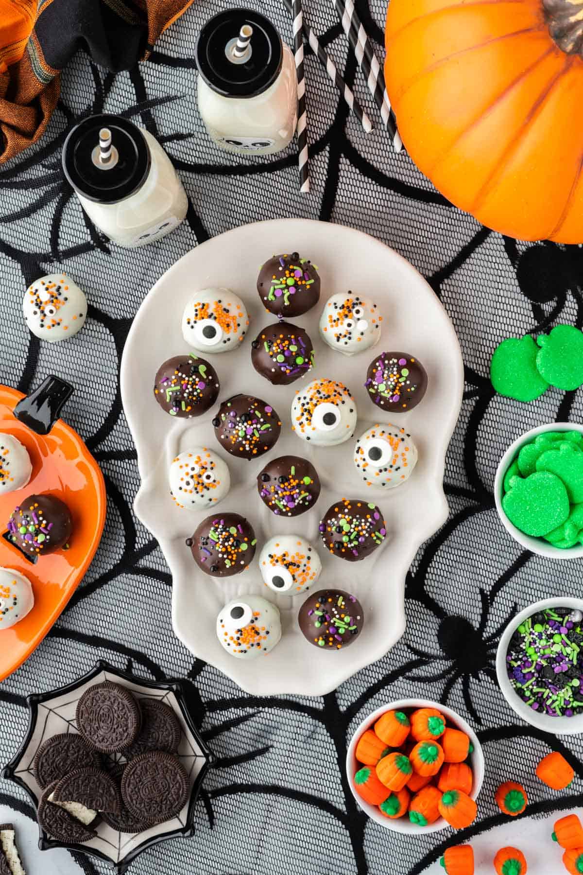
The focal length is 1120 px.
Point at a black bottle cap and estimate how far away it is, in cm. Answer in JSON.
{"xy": [247, 71], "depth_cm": 63.0}
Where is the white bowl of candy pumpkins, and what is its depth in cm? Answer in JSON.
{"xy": [416, 767], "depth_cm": 69.0}
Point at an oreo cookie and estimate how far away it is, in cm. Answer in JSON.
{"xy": [155, 787], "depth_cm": 70.3}
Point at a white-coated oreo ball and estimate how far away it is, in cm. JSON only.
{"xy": [324, 413], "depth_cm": 66.8}
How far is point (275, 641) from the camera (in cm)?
69.7
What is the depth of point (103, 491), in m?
0.716
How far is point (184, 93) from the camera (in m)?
0.721
